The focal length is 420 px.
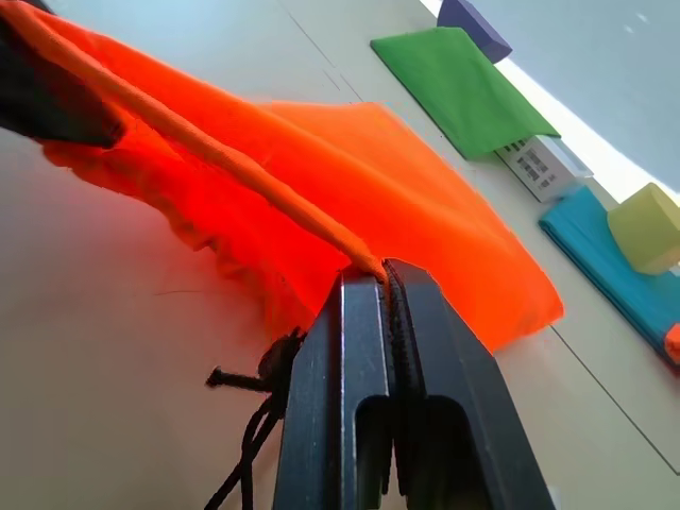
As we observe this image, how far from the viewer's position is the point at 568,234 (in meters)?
0.40

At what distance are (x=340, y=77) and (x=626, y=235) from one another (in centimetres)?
34.9

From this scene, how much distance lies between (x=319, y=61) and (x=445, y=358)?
0.34m

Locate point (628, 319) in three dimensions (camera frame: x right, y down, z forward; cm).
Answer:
(25.5, 5.6, 35.9)

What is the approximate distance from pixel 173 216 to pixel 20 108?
0.169ft

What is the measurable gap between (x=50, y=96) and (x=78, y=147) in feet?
0.09

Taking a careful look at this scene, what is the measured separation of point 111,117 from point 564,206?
445mm

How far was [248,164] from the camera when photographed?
0.08m

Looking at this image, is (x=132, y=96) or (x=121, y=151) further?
(x=121, y=151)

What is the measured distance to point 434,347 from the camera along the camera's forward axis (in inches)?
2.46

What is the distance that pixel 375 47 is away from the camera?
1.433 ft

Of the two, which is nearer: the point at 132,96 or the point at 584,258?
the point at 132,96

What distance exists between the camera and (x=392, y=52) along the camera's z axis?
434 mm

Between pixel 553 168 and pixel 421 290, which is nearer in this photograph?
pixel 421 290

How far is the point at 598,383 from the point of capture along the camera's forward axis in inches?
10.51

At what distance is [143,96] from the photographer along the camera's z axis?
0.08 meters

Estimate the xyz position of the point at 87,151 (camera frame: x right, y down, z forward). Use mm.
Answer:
(-72, -30, 120)

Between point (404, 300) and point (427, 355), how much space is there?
0.01 metres

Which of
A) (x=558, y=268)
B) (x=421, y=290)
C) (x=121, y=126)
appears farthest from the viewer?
(x=558, y=268)

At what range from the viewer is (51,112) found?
0.10m

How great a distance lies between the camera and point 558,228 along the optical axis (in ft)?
1.29

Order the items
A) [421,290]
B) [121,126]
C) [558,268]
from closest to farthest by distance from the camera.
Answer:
[421,290] < [121,126] < [558,268]

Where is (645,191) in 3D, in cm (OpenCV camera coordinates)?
(34.5, -7.1, 46.1)
